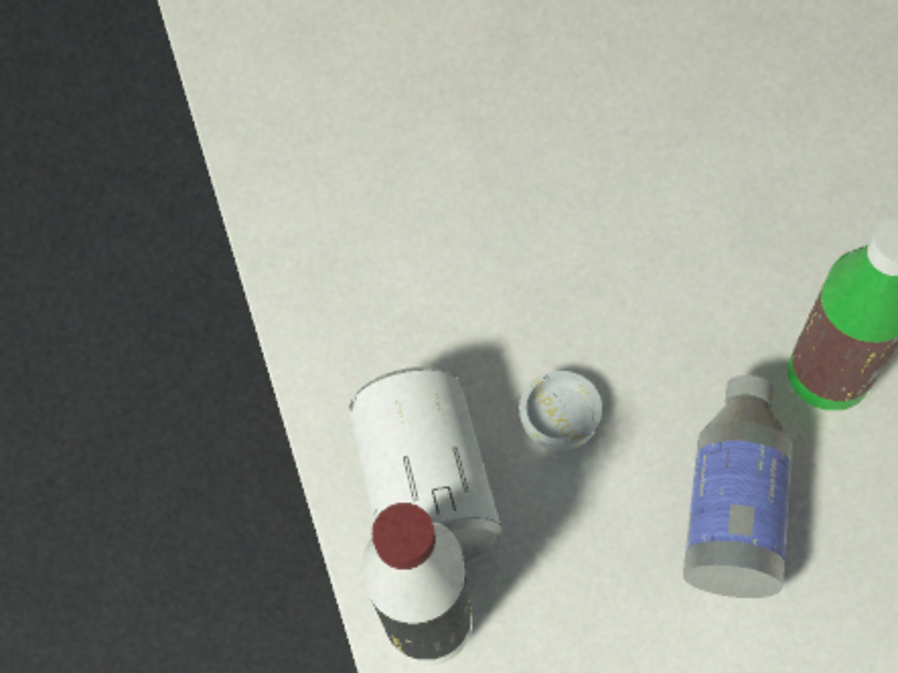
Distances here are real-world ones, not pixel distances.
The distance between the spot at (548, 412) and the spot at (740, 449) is 13.7 centimetres.
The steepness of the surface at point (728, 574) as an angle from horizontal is 89 deg.
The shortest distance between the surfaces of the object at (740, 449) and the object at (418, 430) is 11.3 centimetres.
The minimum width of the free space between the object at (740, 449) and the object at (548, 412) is 6.5 centimetres.
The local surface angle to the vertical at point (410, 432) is 86 deg.
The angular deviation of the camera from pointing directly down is 30 deg.
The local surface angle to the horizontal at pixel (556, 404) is 0 deg.
